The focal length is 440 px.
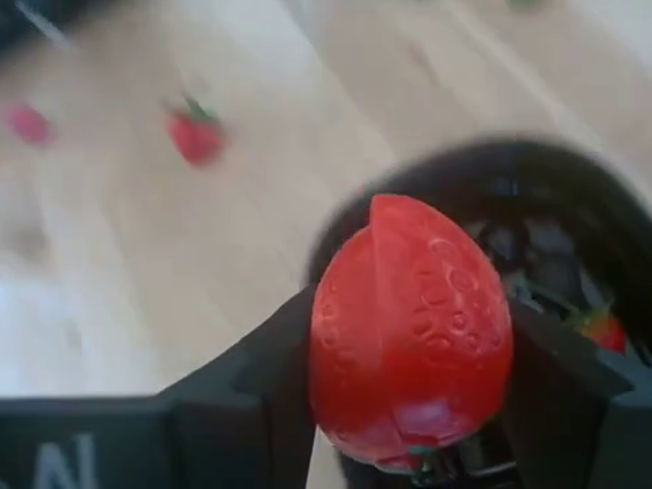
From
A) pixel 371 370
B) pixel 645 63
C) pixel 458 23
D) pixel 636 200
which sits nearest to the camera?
pixel 371 370

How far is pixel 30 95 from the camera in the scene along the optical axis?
1.359 feet

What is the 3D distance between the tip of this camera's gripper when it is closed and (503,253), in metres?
0.126

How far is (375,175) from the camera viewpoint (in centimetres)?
26.7

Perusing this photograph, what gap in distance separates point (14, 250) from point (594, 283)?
1.287ft

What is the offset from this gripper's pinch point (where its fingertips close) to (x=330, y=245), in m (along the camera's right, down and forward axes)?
(-0.017, -0.018, 0.101)

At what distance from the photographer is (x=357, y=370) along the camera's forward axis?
0.252 feet

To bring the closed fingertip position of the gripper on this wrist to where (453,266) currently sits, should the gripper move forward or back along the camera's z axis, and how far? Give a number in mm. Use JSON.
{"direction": "back", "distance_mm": 27}

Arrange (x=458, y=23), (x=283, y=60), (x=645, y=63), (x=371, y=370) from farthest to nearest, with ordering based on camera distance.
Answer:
(x=283, y=60), (x=458, y=23), (x=645, y=63), (x=371, y=370)

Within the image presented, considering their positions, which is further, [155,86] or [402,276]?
[155,86]

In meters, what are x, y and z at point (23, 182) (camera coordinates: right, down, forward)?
(-0.243, -0.050, 0.375)

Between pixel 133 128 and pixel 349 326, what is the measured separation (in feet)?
1.082

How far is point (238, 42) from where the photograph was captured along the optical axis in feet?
1.141

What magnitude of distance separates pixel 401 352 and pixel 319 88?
0.263 m

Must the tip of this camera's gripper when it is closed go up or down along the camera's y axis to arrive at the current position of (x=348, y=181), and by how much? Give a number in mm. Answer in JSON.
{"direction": "up", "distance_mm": 57}

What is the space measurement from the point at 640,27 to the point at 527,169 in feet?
0.432

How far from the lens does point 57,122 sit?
15.23 inches

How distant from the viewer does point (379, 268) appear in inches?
3.25

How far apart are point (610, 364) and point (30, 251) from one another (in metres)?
0.384

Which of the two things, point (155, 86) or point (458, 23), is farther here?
point (155, 86)

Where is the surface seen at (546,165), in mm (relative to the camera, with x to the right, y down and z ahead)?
(103, -37, 197)

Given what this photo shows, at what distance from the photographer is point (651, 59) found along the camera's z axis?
0.232 metres

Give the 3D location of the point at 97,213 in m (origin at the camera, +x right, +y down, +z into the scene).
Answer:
(-0.166, -0.022, 0.335)

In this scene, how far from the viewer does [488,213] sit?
0.220 meters

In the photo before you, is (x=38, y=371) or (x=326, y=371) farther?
(x=38, y=371)

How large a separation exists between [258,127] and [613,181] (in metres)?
0.222

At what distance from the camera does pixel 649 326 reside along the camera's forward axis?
181 millimetres
